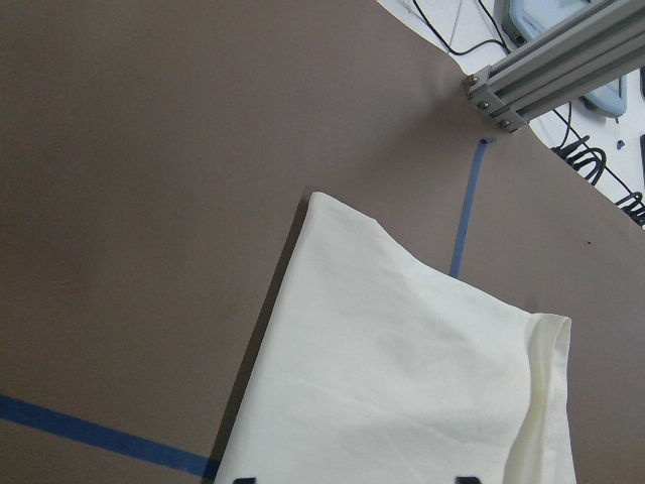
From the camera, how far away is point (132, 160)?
0.28m

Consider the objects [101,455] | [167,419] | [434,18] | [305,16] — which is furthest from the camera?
[434,18]

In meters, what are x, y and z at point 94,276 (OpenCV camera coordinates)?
(-0.126, 0.018, 0.259)

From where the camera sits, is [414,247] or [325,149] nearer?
[325,149]

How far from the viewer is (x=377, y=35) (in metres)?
0.42

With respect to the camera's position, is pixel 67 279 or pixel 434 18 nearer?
pixel 67 279

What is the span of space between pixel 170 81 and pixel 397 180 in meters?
0.19

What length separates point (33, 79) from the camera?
264 millimetres

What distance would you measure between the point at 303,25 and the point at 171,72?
12.5 centimetres

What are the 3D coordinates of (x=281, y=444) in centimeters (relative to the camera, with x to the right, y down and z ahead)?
(-2.6, 12.4, 29.0)

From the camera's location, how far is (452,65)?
0.47m

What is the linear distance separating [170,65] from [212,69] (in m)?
0.03

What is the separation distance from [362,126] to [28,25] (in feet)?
0.78

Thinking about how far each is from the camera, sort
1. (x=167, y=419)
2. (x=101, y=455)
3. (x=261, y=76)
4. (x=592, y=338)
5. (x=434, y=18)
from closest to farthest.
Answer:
(x=101, y=455), (x=167, y=419), (x=261, y=76), (x=592, y=338), (x=434, y=18)

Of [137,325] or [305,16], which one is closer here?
[137,325]

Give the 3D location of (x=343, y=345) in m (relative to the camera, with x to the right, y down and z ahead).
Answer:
(0.014, 0.071, 0.329)

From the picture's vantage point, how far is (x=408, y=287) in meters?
0.37

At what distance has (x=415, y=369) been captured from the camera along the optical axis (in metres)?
0.36

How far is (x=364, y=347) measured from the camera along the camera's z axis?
0.34 meters

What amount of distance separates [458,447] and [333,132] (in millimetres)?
265

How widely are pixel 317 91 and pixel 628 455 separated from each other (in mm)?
481

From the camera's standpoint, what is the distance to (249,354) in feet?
0.97

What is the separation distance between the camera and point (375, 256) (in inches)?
14.27
